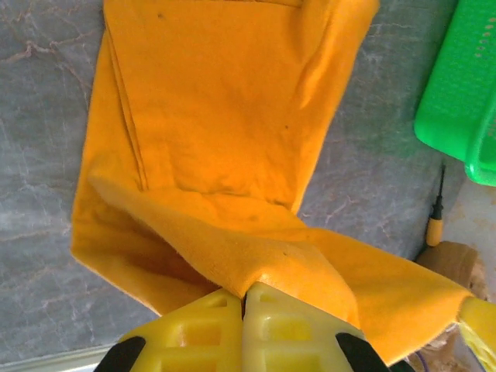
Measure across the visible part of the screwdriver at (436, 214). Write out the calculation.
Real span ≈ 14.6 cm
Endpoints: (432, 247), (444, 164)
Span in pixels = √((444 − 432)² + (247 − 164)²) = 84 px
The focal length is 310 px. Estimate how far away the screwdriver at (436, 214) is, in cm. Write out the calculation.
Depth = focal length × real span ÷ span in pixels = 310 × 14.6 ÷ 84 = 53.9 cm
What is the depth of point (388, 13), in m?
0.322
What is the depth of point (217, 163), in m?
0.263
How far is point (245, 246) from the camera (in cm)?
10.4
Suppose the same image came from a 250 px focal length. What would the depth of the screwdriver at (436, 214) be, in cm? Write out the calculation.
Depth = focal length × real span ÷ span in pixels = 250 × 14.6 ÷ 84 = 43.5 cm
